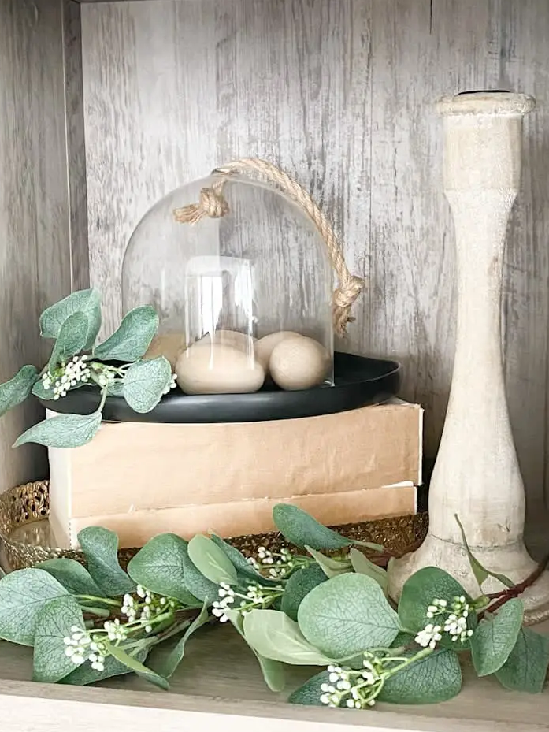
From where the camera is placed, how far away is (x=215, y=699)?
0.56m

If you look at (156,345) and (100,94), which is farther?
(100,94)

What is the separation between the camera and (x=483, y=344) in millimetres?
671

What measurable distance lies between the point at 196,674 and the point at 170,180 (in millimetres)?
568

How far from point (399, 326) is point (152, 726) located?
561mm

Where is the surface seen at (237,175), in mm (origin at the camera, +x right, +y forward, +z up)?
(-33, 841, 168)

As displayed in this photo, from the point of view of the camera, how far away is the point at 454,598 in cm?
58

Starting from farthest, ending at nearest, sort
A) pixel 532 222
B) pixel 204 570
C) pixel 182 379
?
pixel 532 222 > pixel 182 379 > pixel 204 570

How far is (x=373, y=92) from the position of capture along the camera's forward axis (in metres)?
0.97

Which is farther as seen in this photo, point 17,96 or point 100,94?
point 100,94

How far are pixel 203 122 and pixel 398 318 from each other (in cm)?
29

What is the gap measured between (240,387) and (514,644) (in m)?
0.29

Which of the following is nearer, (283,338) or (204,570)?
(204,570)

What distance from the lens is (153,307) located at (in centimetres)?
77

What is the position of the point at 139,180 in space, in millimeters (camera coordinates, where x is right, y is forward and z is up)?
(-145, 1022, 198)

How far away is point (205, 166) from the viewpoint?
1010 mm

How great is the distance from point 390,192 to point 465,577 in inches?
17.6

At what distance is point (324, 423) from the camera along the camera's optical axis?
758 millimetres

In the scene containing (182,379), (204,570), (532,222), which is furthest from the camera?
(532,222)

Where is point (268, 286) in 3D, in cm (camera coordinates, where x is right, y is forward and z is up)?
(0, 83, 7)

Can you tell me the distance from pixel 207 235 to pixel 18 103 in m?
0.22

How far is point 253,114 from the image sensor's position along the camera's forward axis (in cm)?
100

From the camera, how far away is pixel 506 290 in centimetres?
98
